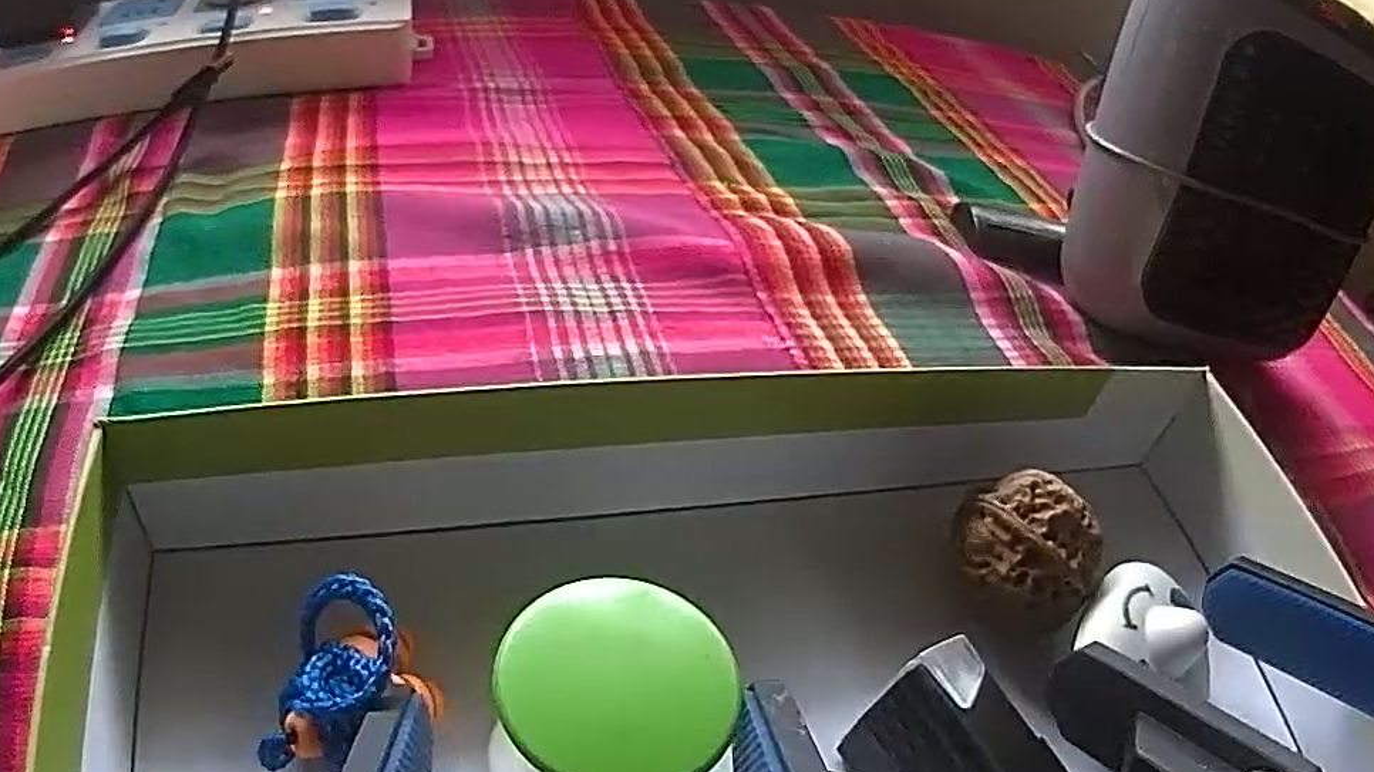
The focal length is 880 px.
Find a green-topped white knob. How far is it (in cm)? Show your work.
Location: (613, 691)
Opposite edges: (492, 720), (732, 727)
Apparent size = √((732 - 492)² + (727 - 720)²) = 240 px
Physical size ≈ 3.1 cm
Distance from the camera = focal length × physical size / apparent size = 880 × 3.1 / 240 = 11.4 cm
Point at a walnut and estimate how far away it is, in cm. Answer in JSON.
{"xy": [1026, 542], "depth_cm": 14.6}
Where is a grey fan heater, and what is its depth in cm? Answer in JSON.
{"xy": [1236, 158], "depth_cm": 18.1}
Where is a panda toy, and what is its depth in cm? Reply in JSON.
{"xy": [1144, 620], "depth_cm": 13.8}
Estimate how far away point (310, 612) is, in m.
0.123
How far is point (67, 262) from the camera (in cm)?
21.3
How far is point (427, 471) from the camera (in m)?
0.150
